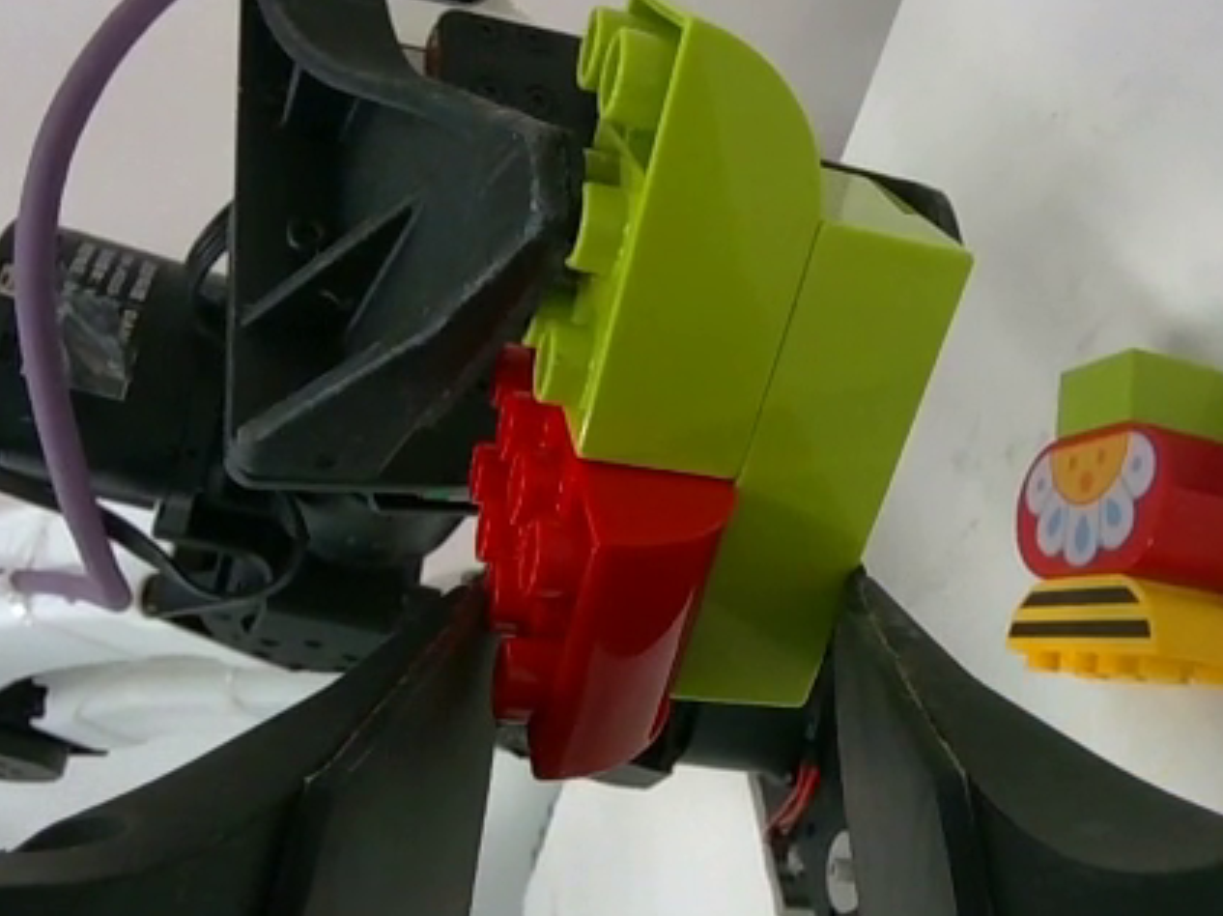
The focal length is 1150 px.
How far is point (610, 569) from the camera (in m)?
0.12
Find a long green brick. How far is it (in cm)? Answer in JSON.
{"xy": [882, 288], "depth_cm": 12.8}
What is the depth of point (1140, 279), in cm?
34.0
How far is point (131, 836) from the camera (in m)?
0.07
